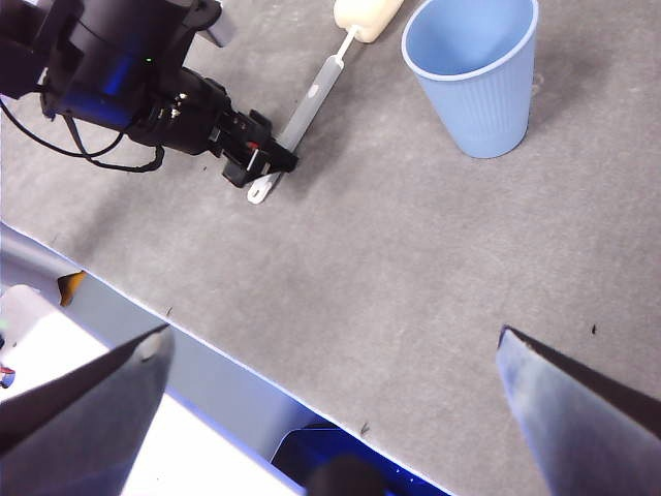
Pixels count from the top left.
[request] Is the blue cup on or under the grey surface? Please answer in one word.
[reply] On
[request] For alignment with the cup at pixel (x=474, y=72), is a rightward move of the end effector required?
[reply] Yes.
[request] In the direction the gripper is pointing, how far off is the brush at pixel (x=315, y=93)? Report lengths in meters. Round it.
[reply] 0.37
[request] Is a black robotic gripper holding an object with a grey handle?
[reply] Yes, the black gripper is grasping the grey handle.
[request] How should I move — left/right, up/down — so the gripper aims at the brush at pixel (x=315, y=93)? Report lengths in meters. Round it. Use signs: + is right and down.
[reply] [-0.02, -0.05]
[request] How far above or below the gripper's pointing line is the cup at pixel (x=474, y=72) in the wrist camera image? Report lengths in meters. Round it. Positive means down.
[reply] -0.07
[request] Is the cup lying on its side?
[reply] No, it is upright.
